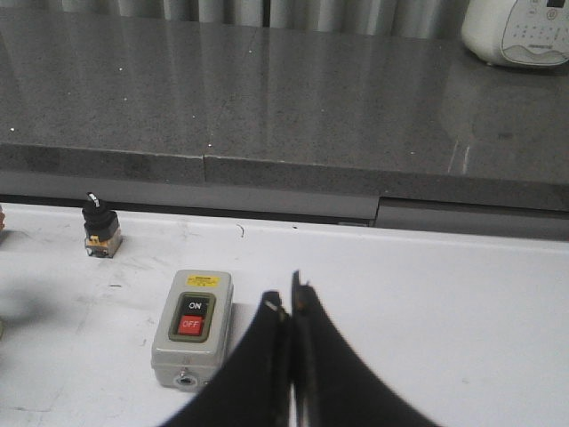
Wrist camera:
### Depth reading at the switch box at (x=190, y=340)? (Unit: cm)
approximately 36 cm

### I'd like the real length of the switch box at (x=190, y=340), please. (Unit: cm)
approximately 11 cm

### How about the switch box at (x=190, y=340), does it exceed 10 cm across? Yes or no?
no

